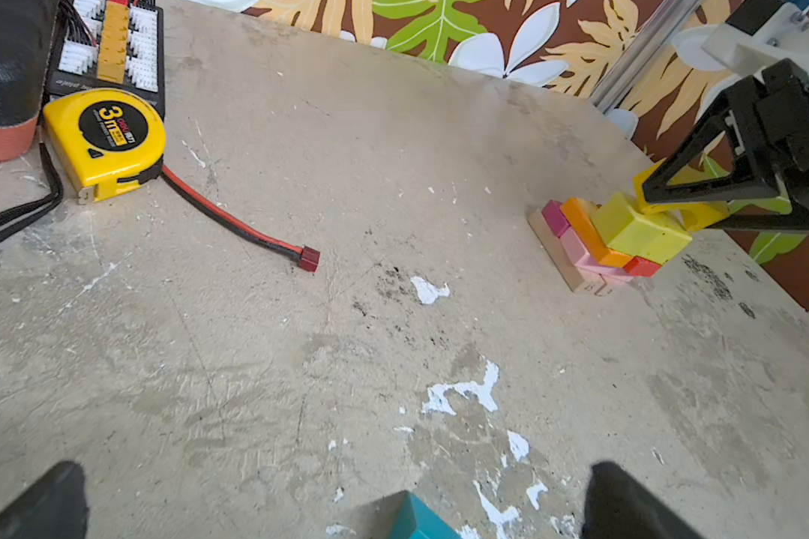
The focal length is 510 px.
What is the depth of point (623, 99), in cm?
85.7
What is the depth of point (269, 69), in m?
0.450
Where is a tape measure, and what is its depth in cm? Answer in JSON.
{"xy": [106, 127], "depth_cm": 27.3}
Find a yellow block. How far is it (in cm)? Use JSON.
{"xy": [650, 236], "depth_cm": 37.5}
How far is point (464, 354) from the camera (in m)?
0.307
